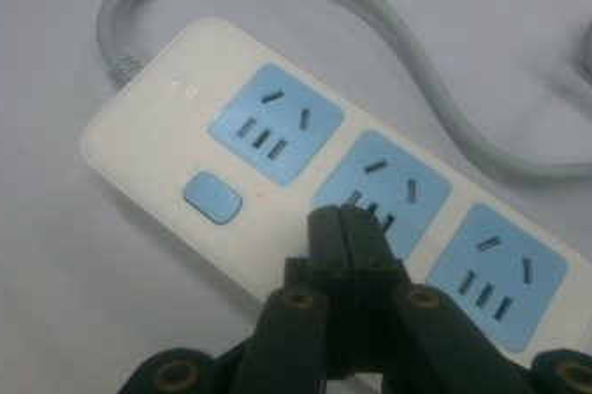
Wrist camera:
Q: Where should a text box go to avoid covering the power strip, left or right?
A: Right.
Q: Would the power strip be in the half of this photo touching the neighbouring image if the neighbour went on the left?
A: Yes.
